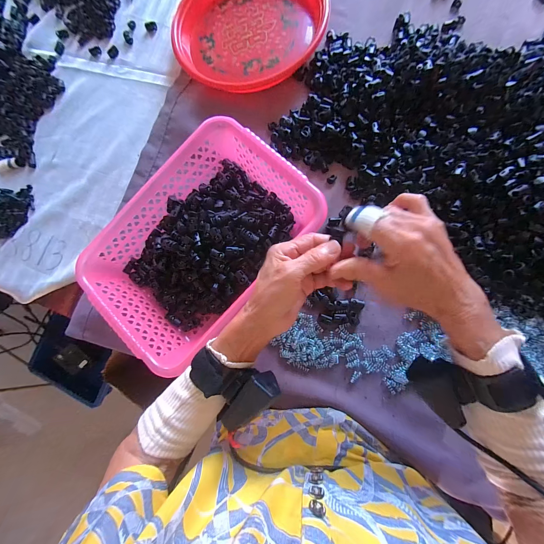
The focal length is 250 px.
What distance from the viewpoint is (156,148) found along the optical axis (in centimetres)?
43.0

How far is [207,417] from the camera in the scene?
0.907 ft

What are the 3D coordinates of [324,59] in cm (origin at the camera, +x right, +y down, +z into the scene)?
(8.3, -33.6, 39.4)

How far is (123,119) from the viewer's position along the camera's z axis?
0.45 meters

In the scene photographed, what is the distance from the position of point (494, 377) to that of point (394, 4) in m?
0.57

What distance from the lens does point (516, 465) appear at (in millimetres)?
225

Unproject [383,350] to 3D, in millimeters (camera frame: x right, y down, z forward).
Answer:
(157, 110, 350)

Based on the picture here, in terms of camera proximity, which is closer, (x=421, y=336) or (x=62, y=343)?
(x=421, y=336)

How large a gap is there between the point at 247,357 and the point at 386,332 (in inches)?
8.14

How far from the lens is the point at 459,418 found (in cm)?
25.1

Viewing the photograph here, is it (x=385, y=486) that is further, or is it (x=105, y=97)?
(x=105, y=97)

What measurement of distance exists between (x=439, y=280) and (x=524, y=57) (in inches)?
14.21

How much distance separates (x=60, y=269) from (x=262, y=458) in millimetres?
444

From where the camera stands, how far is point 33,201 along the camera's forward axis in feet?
1.51

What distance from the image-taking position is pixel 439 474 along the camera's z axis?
0.32 m

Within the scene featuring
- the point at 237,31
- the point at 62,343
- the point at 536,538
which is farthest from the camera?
the point at 62,343

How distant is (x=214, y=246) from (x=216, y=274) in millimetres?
39

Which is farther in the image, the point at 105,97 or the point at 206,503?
the point at 105,97

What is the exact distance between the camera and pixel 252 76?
419mm

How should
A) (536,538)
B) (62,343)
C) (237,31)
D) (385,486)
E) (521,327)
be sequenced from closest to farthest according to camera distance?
1. (536,538)
2. (385,486)
3. (521,327)
4. (237,31)
5. (62,343)

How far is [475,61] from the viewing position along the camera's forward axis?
0.34m

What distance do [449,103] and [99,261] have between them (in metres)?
0.55

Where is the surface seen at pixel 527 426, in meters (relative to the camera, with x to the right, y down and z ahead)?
(0.221, 0.133, 0.215)
